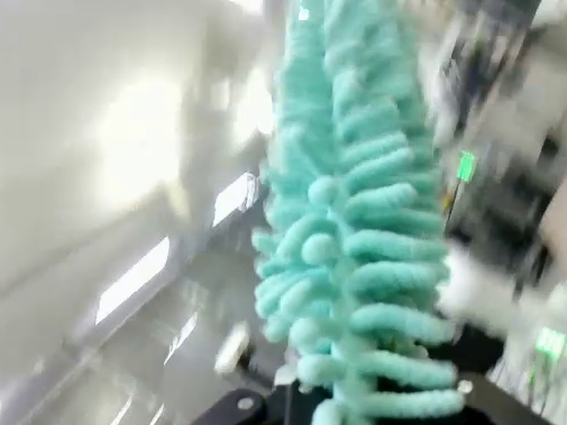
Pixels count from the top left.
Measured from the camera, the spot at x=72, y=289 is 87.8 in away.
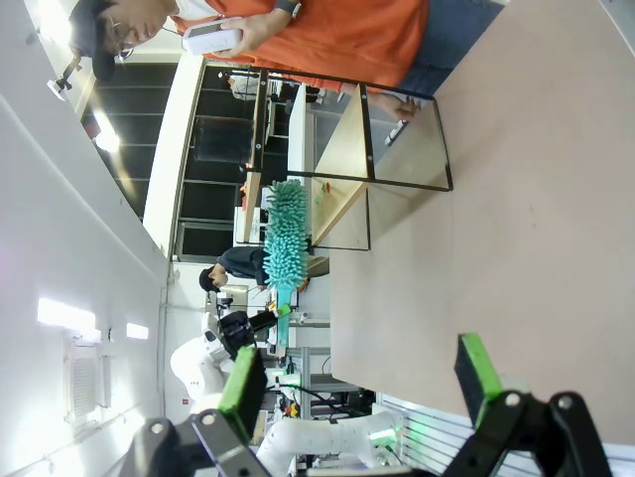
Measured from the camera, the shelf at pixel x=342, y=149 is 25.0 in away.
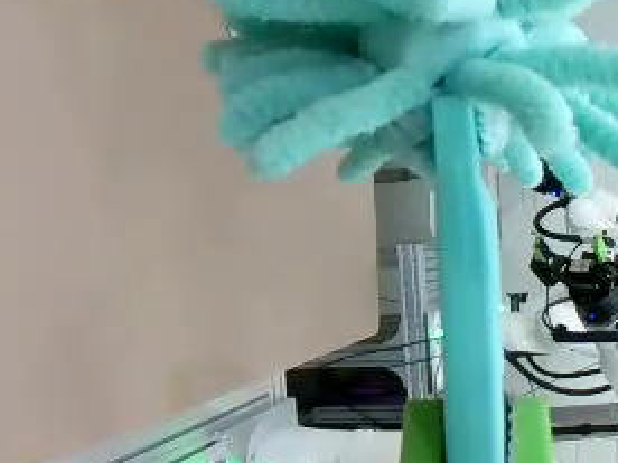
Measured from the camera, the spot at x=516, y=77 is 4.9 in away.
